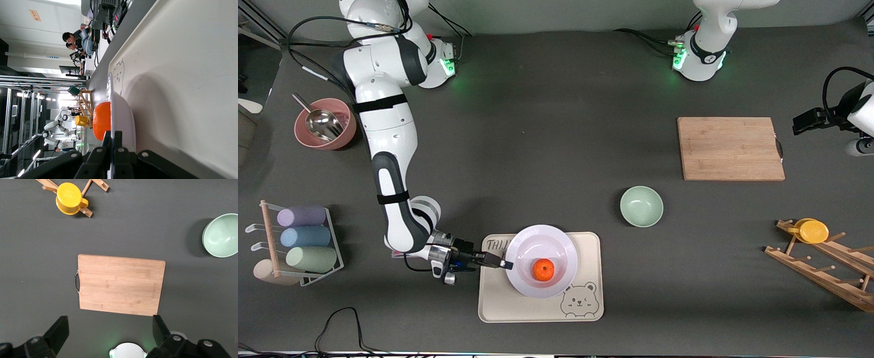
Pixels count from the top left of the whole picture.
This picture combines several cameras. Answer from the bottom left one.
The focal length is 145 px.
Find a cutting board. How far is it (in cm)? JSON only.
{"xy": [121, 285], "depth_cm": 57.4}
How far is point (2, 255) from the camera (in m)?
0.587
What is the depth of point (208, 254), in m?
0.521
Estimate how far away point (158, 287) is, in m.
0.562
